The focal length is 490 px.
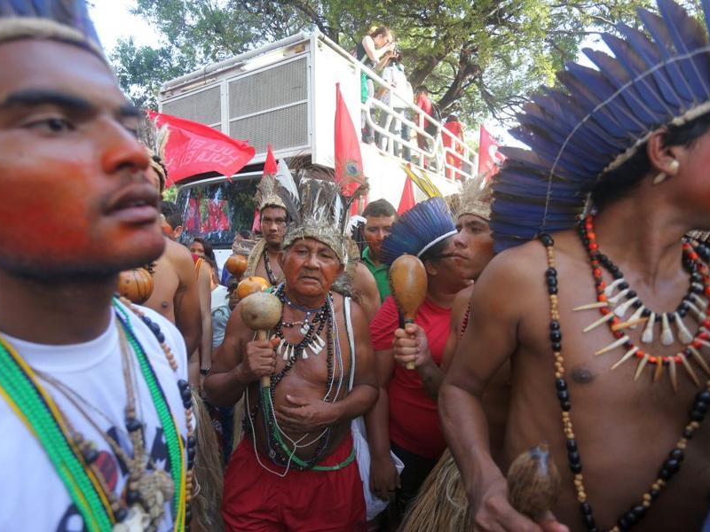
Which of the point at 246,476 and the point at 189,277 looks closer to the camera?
the point at 246,476

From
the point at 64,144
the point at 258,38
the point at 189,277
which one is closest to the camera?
the point at 64,144

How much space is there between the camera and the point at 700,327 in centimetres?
159

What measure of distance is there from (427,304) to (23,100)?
8.58ft

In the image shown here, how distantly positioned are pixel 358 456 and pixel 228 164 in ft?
16.4

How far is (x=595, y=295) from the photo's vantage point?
5.33 ft

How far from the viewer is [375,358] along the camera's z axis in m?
2.88

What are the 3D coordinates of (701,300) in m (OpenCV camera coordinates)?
(1.16, 0.11, 1.63)

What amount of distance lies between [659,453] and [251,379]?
5.52 feet

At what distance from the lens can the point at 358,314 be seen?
2.74 meters

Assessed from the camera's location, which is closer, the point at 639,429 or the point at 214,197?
the point at 639,429

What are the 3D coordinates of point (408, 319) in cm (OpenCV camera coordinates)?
(27, 27, 243)

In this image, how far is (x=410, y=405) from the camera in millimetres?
2919

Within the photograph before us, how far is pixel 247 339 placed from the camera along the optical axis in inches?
103

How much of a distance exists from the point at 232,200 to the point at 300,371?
24.9ft

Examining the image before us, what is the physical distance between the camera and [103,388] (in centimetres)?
101

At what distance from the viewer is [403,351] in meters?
2.37

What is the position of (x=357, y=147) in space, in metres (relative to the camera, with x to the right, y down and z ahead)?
(0.04, -1.87, 7.76)

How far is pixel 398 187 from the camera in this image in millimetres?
10408

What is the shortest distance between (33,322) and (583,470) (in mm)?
1583

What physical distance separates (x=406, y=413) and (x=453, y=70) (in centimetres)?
1703

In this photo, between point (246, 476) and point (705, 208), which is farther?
point (246, 476)

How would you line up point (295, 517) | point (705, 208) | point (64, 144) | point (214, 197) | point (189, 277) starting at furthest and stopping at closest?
point (214, 197)
point (189, 277)
point (295, 517)
point (705, 208)
point (64, 144)
